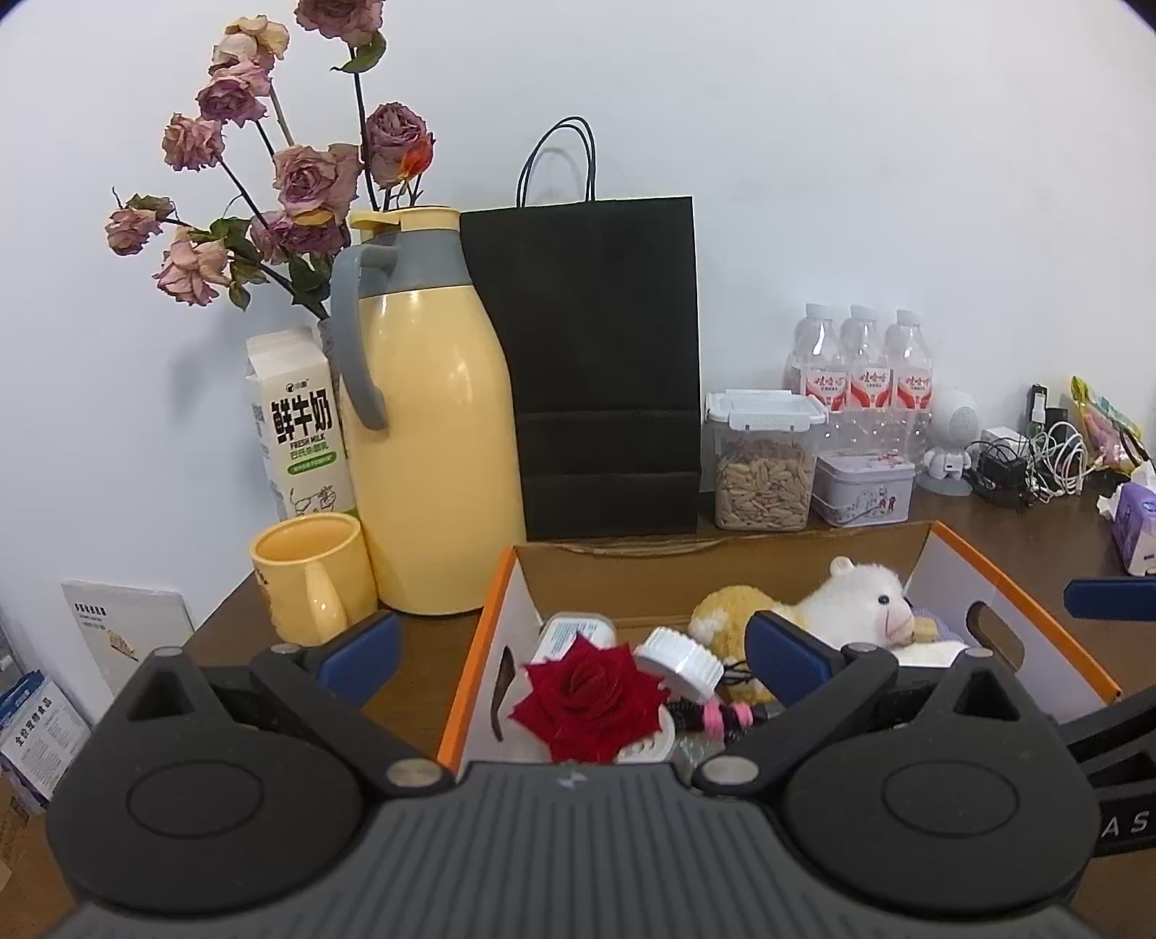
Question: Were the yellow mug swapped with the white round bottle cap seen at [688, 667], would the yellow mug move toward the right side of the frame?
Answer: Yes

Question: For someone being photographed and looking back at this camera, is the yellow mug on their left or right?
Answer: Right

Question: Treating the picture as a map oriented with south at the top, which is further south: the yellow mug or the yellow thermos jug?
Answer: The yellow thermos jug

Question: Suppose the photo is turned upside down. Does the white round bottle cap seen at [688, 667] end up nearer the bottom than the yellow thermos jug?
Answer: No

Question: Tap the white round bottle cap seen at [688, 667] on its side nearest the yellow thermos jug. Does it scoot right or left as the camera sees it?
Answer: Right

